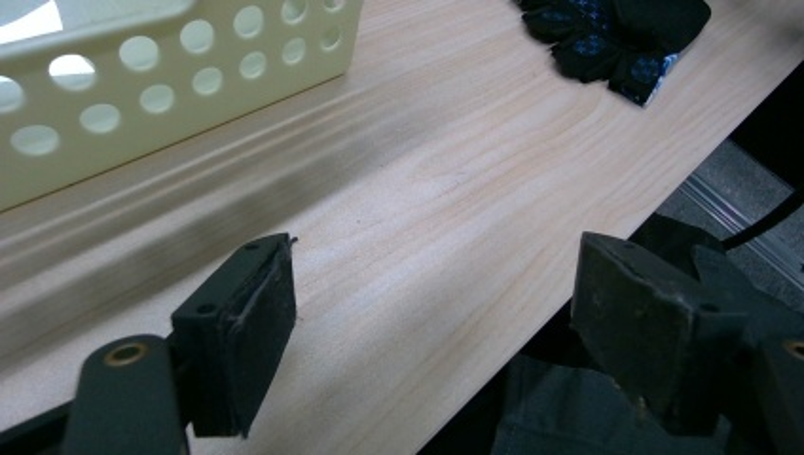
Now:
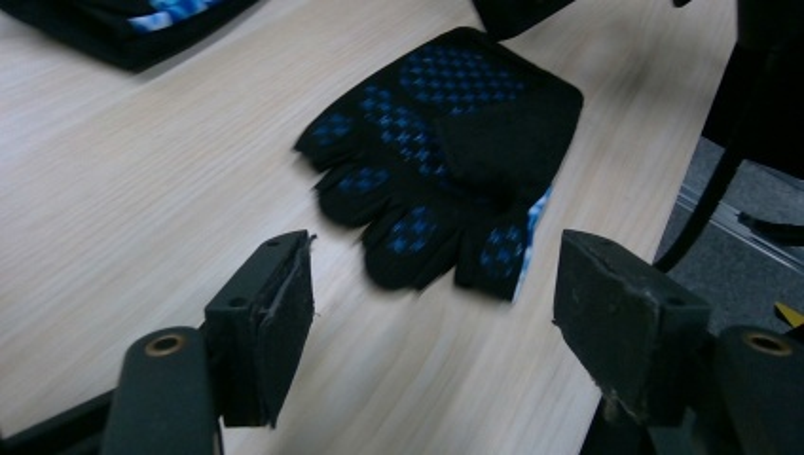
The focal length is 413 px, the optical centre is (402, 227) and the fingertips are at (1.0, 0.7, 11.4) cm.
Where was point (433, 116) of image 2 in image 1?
out of view
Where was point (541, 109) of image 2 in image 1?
[681, 3]
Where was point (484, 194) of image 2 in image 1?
[635, 40]
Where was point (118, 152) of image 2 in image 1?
out of view
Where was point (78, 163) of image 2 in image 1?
out of view
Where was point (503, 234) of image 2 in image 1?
[647, 62]
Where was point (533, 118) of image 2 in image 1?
[673, 9]
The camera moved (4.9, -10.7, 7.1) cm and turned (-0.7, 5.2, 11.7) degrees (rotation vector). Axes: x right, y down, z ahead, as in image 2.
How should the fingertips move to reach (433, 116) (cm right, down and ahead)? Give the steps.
Match in image 1: out of view, so can't triangulate
Depth by eye: about 16.2 cm
Right of the camera = (x - centre x) * depth / focal length = (433 - 402) * 16.2 / 413 = 1.2 cm
Down from the camera = (y - centre y) * depth / focal length = (116 - 227) * 16.2 / 413 = -4.4 cm
From the fingertips = (right, down, depth) - fingertips = (1.2, -4.4, 16.2) - (1.0, 0.7, 11.4) = (0.2, -5.1, 4.8) cm
Between the fingers? no
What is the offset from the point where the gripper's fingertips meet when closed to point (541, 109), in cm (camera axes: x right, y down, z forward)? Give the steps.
Match in image 1: (681, 3)
Lens distortion: small
Without the rotation = (681, 3) rotated by (0.7, -5.2, -11.7) degrees = (583, -38)
Parallax in y = -38 - 109 = -147 px
Pixels from centre = -38 - 227 = -265 px
Depth = (focal length * move down - pixels from centre * move ahead) / parallax = (413 * (-10.7) - (-265) * 7.1) / (-147) = (-4419.1 - (-1881.5)) / (-147) = -2537.6 / (-147) = 17.3 cm
Right of the camera = (x - centre x) * depth / focal length = (541 - 402) * 17.3 / 413 = 5.8 cm
Down from the camera = (y - centre y) * depth / focal length = (109 - 227) * 17.3 / 413 = -4.9 cm
From the fingertips = (right, down, depth) - fingertips = (5.8, -4.9, 17.3) - (1.0, 0.7, 11.4) = (4.8, -5.6, 5.9) cm
Between the fingers? no
